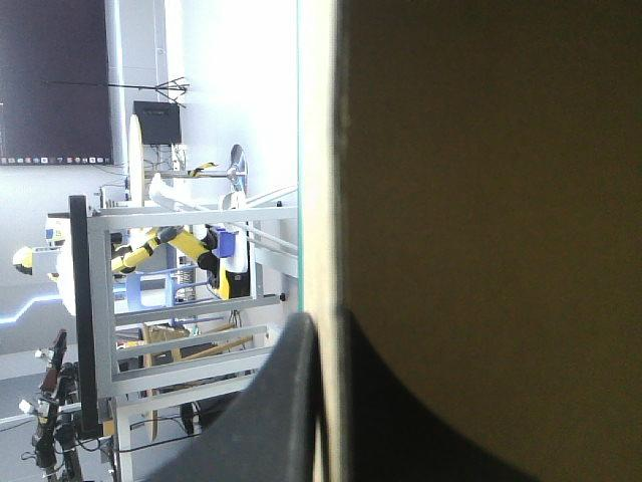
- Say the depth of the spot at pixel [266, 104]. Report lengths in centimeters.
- 341.6 cm.
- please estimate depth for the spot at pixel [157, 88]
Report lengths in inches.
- 223.7 in.
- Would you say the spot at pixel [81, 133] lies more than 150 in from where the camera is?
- Yes.
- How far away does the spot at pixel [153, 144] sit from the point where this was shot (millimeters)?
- 5595 mm.
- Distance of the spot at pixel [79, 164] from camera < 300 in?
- Yes.
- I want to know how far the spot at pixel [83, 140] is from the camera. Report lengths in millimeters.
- 5406 mm.
